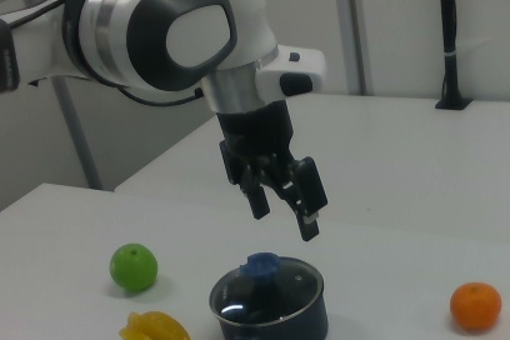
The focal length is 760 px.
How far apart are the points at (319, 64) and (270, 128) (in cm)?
8.3
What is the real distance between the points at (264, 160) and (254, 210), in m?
0.101
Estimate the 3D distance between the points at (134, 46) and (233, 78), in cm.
12.2
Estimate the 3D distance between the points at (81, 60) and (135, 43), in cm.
8.9
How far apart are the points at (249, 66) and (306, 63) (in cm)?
6.0
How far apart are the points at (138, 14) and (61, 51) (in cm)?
11.2
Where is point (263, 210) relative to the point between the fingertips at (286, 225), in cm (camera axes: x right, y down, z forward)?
-3.1, -2.0, 2.5
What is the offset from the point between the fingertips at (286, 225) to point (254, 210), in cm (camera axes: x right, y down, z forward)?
-4.0, -1.9, 1.6
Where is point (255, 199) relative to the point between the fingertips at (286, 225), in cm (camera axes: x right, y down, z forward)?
-3.8, -3.2, 1.2
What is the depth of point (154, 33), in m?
0.646
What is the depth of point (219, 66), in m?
0.751
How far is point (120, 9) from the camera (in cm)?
65.3
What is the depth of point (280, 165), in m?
0.816
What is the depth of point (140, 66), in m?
0.659
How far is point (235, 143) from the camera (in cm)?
80.4
